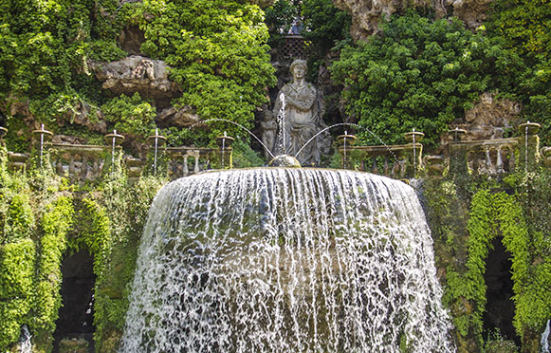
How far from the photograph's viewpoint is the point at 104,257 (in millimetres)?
13597

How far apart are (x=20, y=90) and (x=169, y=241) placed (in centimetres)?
853

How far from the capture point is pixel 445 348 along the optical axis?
41.6 feet

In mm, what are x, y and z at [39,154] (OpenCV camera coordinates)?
(-4694, -441, 13911)

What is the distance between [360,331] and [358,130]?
8536mm

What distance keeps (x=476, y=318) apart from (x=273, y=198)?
14.7 ft

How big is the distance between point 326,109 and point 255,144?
2608 millimetres

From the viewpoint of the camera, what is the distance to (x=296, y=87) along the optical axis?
19.8 metres

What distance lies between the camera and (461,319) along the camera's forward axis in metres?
13.0

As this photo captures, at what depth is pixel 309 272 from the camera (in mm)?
12209

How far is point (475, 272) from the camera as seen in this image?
13.2 metres

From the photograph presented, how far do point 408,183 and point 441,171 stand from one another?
2.33 ft

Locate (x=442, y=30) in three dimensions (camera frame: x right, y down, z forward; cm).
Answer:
(464, -404, 1942)

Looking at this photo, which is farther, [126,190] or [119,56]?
[119,56]

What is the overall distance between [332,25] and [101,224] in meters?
11.9

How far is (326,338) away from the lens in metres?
12.4

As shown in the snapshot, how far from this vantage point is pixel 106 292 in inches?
528

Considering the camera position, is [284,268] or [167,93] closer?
[284,268]

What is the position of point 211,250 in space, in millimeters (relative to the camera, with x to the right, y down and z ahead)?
(-1121, 1298, 12269)

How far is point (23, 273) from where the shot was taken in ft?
42.1

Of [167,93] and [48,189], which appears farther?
[167,93]
